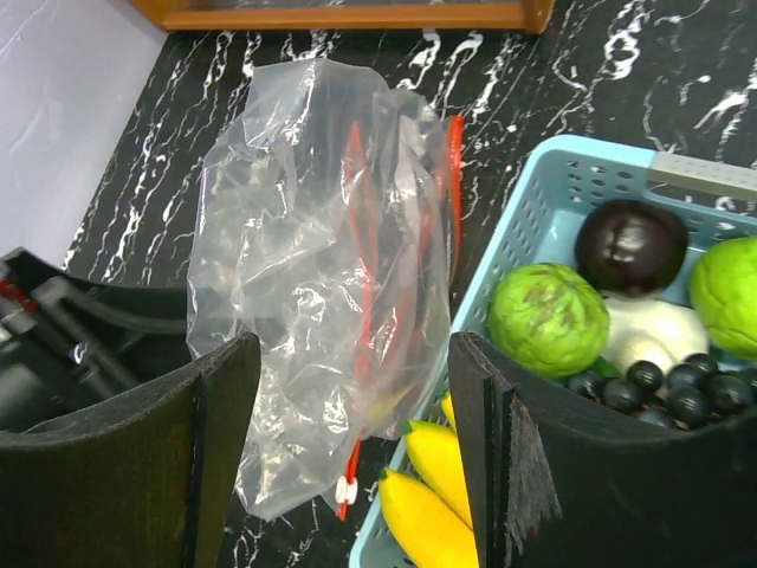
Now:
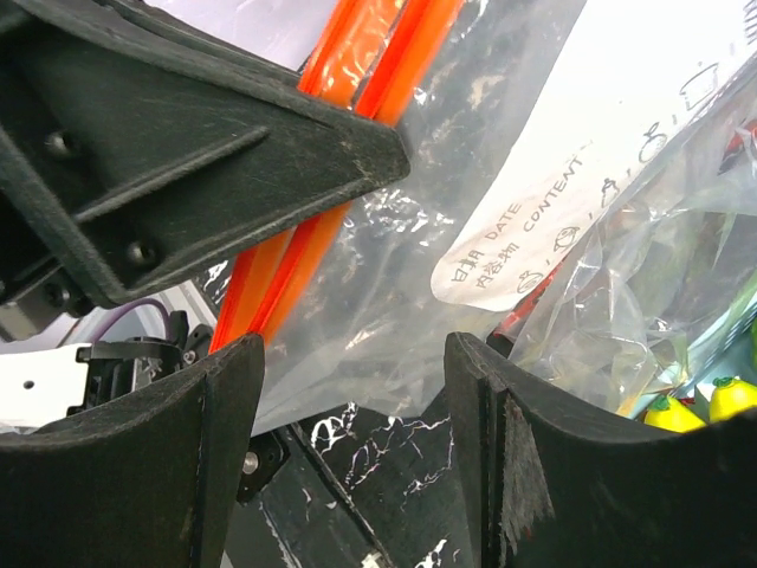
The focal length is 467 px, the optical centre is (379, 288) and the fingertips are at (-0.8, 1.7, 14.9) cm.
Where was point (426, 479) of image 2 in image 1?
[301, 547]
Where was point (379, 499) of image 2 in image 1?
out of view
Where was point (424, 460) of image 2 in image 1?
[295, 530]
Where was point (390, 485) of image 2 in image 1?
[273, 565]
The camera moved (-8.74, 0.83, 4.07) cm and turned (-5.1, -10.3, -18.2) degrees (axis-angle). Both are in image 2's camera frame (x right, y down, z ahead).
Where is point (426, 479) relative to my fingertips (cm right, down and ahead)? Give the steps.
Match in image 1: (301, 547)
Lens distortion: small
With the camera's turn undone = (301, 547) rotated by (5.1, 10.3, 18.2) degrees = (321, 468)
Shift in x = 321 - 426 = -105 px
Pixels from centre = 321 - 379 = -58 px
Depth = (focal length * move right - pixels from centre * move ahead) / shift = (467 * (-8.74) - (-58) * 4.07) / (-105) = (-4081.58 - (-236.06)) / (-105) = -3845.52 / (-105) = 36.6 cm
Right of the camera = (x - centre x) * depth / focal length = (426 - 379) * 36.6 / 467 = 3.7 cm
Down from the camera = (y - centre y) * depth / focal length = (479 - 288) * 36.6 / 467 = 15.0 cm
From the fingertips = (right, down, depth) - fingertips = (3.7, 15.0, 36.6) - (-0.8, 1.7, 14.9) = (4.5, 13.3, 21.7) cm
Is that point where the fingertips would close? no
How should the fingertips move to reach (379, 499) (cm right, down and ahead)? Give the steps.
Match in image 1: out of view, so can't triangulate
Depth: about 37.1 cm
Right of the camera = (x - centre x) * depth / focal length = (379 - 379) * 37.1 / 467 = 0.0 cm
Down from the camera = (y - centre y) * depth / focal length = (499 - 288) * 37.1 / 467 = 16.8 cm
From the fingertips = (right, down, depth) - fingertips = (0.0, 16.8, 37.1) - (-0.8, 1.7, 14.9) = (0.8, 15.1, 22.2) cm
Is that point where the fingertips would close? no
